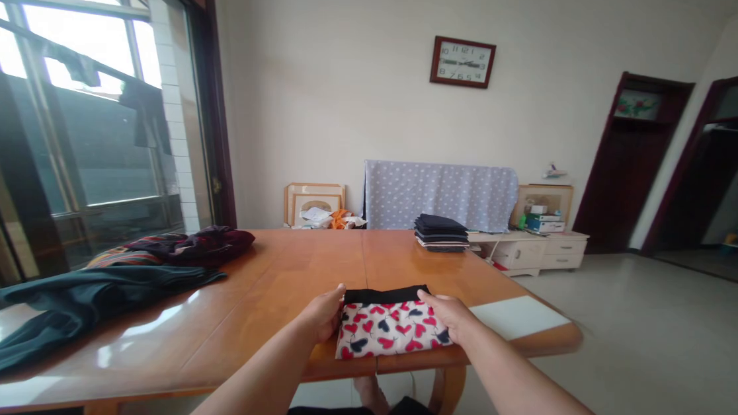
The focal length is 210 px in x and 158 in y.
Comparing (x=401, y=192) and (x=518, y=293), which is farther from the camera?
(x=401, y=192)

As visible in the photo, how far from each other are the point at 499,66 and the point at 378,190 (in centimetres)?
167.8

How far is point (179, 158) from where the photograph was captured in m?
1.497

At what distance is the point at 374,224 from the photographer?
1.747 metres

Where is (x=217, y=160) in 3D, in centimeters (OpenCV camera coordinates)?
(-100.2, -41.8, 148.4)

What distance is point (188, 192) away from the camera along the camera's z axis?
1.616 m

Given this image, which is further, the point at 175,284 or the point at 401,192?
the point at 401,192

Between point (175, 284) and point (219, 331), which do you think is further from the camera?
point (175, 284)

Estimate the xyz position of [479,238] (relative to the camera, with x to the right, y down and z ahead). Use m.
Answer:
(0.943, 0.341, 1.722)

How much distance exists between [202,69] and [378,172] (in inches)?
49.21

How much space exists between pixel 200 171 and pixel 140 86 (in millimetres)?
1598

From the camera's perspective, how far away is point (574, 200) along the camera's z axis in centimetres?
216.6

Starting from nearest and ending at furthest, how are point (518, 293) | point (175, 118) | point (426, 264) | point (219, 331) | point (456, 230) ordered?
1. point (219, 331)
2. point (518, 293)
3. point (426, 264)
4. point (456, 230)
5. point (175, 118)

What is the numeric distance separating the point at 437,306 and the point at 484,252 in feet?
6.799

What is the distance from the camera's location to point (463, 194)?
5.678 feet

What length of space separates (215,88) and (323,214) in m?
1.263

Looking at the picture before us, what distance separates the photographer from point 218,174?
1.509 meters

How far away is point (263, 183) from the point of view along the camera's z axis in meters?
1.821

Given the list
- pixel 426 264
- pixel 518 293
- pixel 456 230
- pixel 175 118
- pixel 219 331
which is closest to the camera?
pixel 219 331

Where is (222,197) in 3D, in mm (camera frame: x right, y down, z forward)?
(-1032, -93, 1585)

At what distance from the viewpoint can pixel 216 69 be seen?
1.303 meters

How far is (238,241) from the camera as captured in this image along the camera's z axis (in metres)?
0.814

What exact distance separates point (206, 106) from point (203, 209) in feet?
2.993
